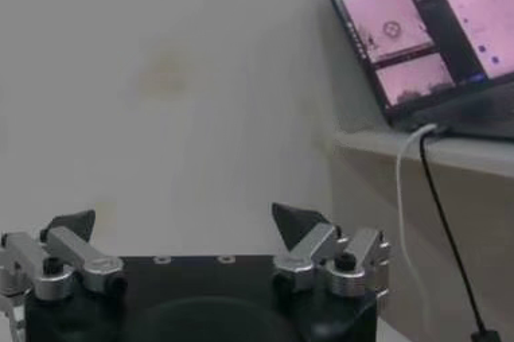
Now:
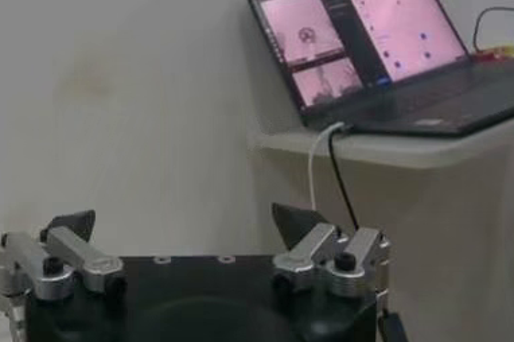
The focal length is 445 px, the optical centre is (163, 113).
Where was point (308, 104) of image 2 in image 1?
[393, 102]
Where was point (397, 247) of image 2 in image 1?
[488, 255]
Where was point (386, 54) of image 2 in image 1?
[482, 49]
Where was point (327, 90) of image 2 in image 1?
[414, 88]
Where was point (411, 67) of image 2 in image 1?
[511, 63]
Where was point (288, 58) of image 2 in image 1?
[371, 54]
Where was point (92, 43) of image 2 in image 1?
[168, 40]
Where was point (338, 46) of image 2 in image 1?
[427, 40]
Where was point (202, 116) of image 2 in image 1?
[278, 113]
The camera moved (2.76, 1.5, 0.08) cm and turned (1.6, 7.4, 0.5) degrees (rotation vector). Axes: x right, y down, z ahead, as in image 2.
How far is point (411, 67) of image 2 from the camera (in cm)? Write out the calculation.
Same point in image 1: (511, 63)
Lens distortion: too large to triangulate
Estimated depth ≈ 75.5 cm
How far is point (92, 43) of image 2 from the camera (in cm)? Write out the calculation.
Same point in image 1: (168, 40)
Lens distortion: small
Corrected for the turn = (168, 40) rotated by (-1.6, -7.4, -0.5) degrees = (110, 52)
Parallax in x = 110 - 92 = 18 px
Pixels from centre = 110 - 163 = -53 px
Depth = (focal length × move right - pixels from centre × move ahead) / parallax = (445 × 2.76 - (-53) × 0.08) / 18 = (1228.2 - (-4.24)) / 18 = 1232.44 / 18 = 68.5 cm
